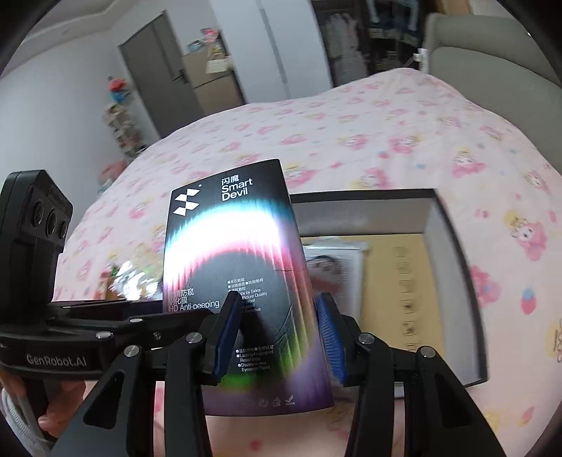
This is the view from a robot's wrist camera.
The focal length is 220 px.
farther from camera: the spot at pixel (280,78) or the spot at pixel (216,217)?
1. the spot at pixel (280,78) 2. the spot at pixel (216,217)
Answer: 1
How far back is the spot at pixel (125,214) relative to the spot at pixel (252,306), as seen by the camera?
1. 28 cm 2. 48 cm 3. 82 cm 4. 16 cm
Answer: 2
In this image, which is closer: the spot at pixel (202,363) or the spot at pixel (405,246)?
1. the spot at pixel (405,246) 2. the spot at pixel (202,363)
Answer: 2
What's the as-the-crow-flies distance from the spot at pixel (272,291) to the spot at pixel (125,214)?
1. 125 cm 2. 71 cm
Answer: 2
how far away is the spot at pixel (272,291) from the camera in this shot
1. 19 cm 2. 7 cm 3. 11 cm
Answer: 3
